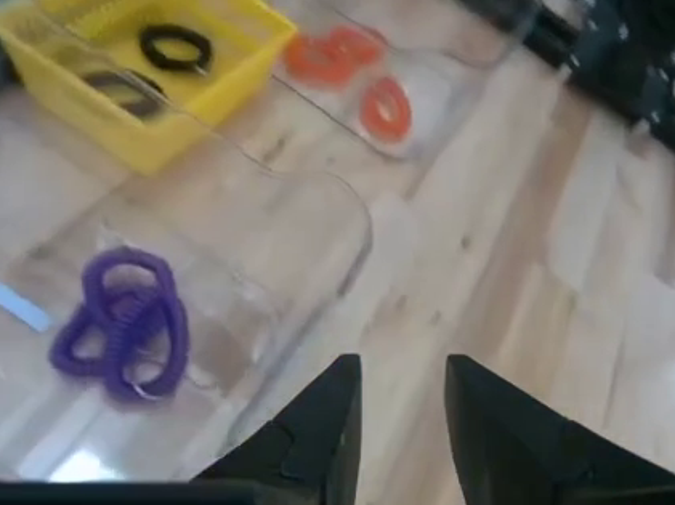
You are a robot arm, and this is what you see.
**Question:** 5 in of clearance, enough for the black spring keychain at (169, 31)?
[A] No [B] Yes
**Answer:** [B] Yes

**Question:** How much jaw opening does the orange keychain at (385, 111) require?
[A] 0.2 in [B] 0.4 in [C] 0.8 in [D] 1.8 in
**Answer:** [D] 1.8 in

**Question:** Width across the purple spring keychain at (129, 310), please.
[A] 4.8 in [B] 2.3 in
**Answer:** [B] 2.3 in

**Question:** the black spring keychain at (169, 31) or the purple spring keychain at (129, 310) nearer to camera
[A] the purple spring keychain [B] the black spring keychain
**Answer:** [A] the purple spring keychain

